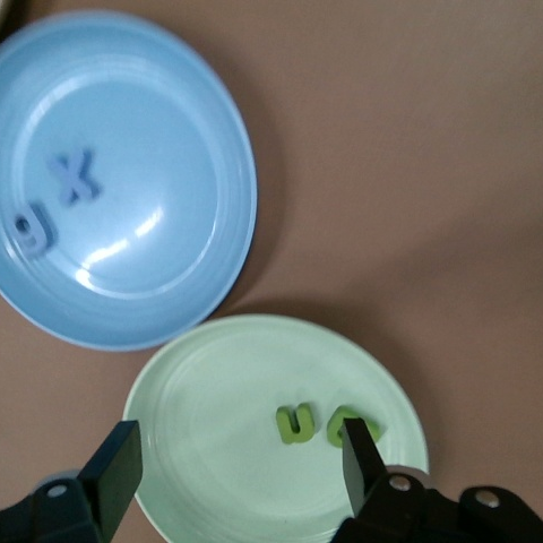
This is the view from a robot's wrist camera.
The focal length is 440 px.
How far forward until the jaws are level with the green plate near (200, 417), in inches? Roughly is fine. 5
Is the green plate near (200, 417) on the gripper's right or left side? left
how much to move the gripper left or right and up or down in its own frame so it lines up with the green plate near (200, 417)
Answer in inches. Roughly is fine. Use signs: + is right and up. -1, -2
